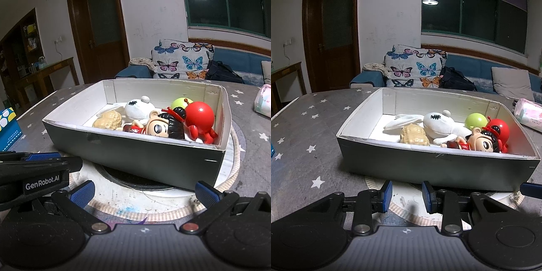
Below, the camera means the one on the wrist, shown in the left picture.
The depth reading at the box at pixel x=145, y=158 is 167 mm.
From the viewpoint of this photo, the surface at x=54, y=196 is 79 mm away.
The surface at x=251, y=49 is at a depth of 1430 mm.
